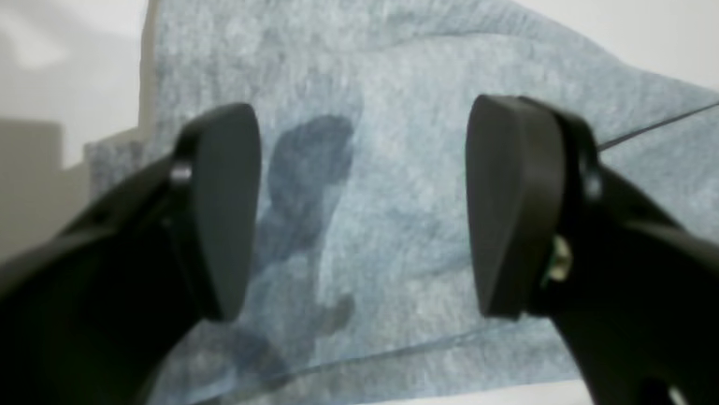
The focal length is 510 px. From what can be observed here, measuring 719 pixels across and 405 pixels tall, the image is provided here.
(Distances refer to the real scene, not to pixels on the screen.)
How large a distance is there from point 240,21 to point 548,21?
0.14 meters

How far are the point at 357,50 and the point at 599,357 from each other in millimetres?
152

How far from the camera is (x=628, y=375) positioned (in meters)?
0.07

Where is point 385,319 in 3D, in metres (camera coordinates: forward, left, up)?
(0.224, -0.012, -0.051)

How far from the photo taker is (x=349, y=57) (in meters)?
0.20

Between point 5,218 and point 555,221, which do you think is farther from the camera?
point 5,218

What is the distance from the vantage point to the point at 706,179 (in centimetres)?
26.5

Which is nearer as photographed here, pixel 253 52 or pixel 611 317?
pixel 611 317

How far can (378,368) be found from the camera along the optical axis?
0.748 ft

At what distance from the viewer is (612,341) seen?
0.08 metres

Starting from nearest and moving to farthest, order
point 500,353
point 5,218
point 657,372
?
point 657,372, point 5,218, point 500,353

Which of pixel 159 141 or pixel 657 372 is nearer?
pixel 657 372

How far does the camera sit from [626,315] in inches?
2.88

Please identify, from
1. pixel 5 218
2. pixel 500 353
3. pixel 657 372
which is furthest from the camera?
pixel 500 353

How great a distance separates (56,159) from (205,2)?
0.07 m

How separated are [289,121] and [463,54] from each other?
3.16 inches

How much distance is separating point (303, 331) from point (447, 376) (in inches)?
2.99

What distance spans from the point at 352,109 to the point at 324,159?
0.02 meters

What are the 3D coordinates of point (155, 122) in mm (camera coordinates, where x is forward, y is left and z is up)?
(182, 73, 29)

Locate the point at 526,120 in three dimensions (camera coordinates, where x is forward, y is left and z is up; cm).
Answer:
(8.4, -2.8, 1.4)

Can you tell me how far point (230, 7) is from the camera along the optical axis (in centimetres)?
18.1

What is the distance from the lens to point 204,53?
18.2cm

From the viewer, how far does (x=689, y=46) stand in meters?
0.27
